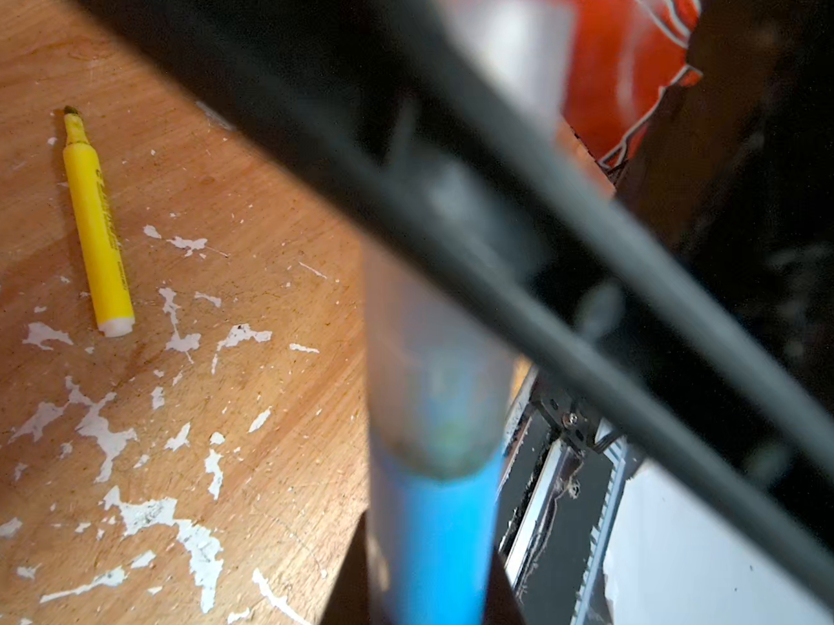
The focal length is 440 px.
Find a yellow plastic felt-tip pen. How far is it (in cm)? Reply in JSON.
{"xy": [93, 215], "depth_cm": 22.4}
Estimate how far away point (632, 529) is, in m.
0.38
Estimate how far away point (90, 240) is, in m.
0.22
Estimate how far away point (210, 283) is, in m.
0.26
